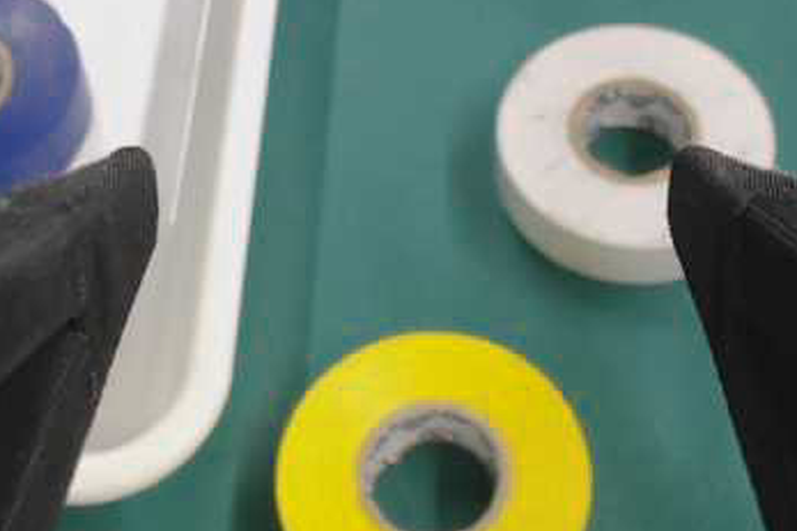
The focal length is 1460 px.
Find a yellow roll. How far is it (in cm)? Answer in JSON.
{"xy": [412, 387], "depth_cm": 36.1}
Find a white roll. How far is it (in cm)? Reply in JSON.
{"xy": [658, 81], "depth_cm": 41.7}
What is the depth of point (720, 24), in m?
0.453
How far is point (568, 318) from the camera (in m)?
0.393
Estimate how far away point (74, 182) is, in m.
0.146
